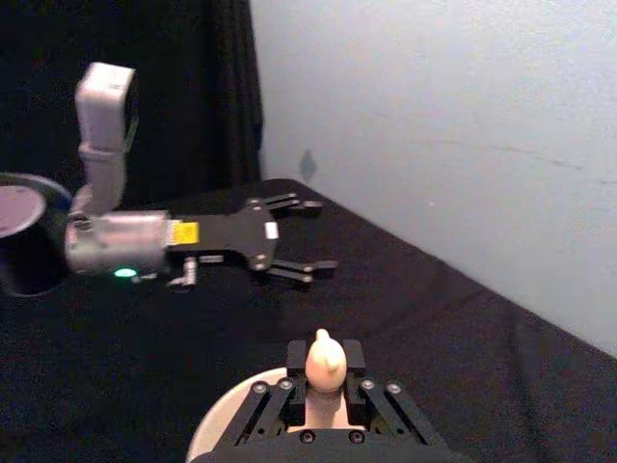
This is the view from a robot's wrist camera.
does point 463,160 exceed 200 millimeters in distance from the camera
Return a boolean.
True
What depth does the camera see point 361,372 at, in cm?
About 14.4 centimeters.
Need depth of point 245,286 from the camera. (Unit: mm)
Its depth is about 498 millimeters.
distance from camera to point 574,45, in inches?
Estimated at 13.7 inches.
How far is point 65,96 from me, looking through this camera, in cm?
Point 65,96 sits about 77.1 centimeters away.
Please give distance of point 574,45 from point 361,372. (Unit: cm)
About 38.1 centimeters, straight-line.
